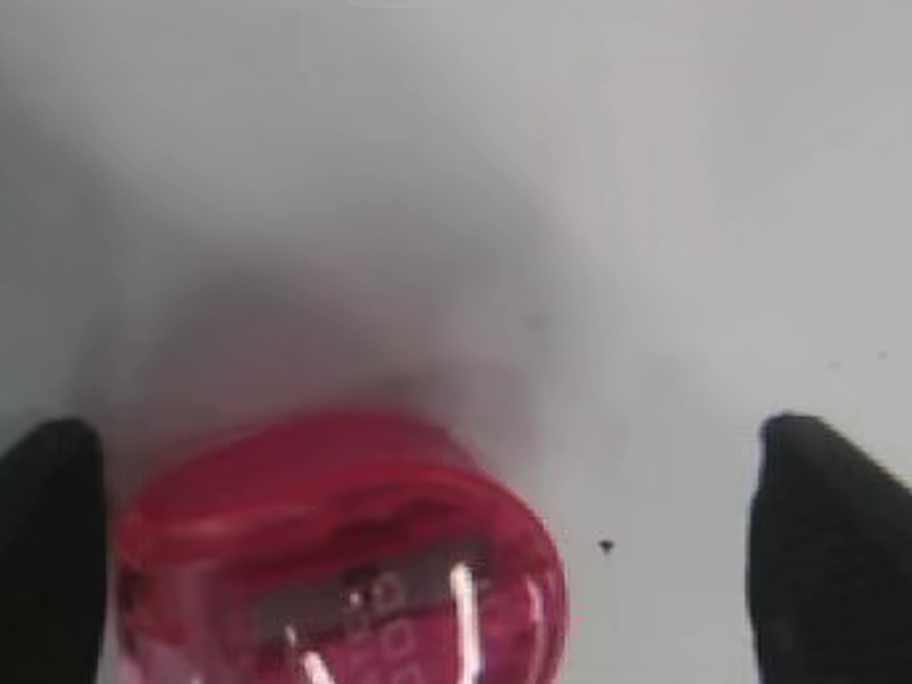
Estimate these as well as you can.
* **measured depth of the pink pencil sharpener @ (340, 624):** 5 inches
